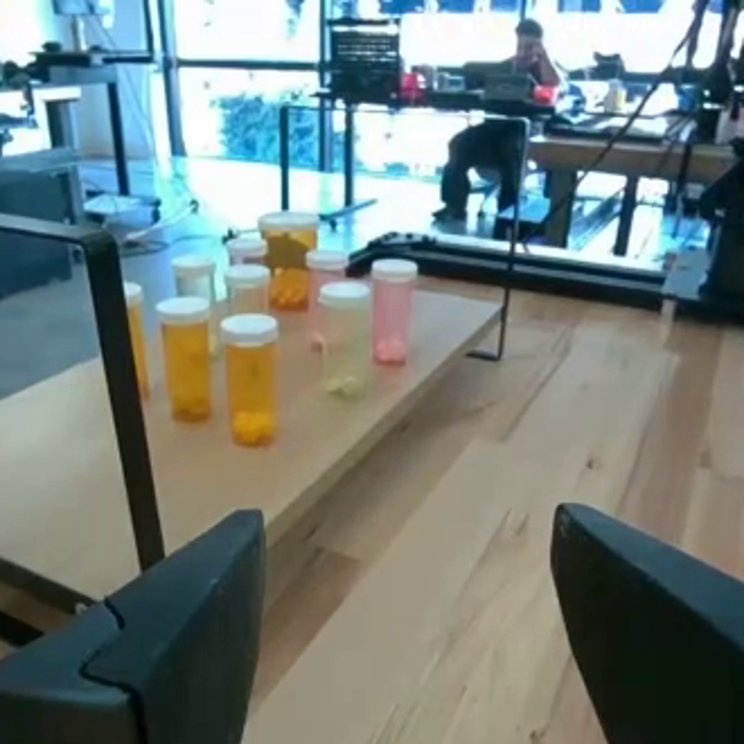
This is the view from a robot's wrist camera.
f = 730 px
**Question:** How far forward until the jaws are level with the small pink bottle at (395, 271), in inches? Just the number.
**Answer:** 13.9

